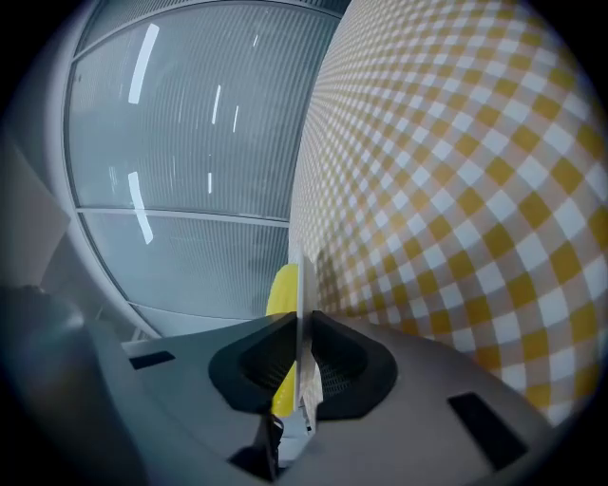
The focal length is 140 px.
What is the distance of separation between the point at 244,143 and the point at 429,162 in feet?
2.086

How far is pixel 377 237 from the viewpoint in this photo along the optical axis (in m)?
0.100

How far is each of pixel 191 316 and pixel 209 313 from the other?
0.769 ft

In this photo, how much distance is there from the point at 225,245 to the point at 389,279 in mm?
820

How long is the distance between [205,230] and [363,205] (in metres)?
0.790

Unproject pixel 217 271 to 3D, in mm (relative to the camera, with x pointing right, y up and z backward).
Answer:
(-566, -195, -829)

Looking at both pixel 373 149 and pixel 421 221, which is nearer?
pixel 421 221

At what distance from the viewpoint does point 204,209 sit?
60.6 cm

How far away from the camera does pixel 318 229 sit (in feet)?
0.717

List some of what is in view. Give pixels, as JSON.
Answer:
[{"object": "corn", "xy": [283, 289]}]

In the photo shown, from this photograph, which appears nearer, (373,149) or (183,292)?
(373,149)

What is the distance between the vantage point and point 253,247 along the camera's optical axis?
30.67 inches

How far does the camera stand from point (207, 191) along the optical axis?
1.847ft

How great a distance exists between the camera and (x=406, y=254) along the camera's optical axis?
7.5cm

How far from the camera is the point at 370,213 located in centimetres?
11.0

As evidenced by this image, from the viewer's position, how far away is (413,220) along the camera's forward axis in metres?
0.071

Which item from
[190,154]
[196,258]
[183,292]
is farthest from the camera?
[183,292]

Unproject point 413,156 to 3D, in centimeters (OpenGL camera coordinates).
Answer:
(6.7, 5.3, -6.9)
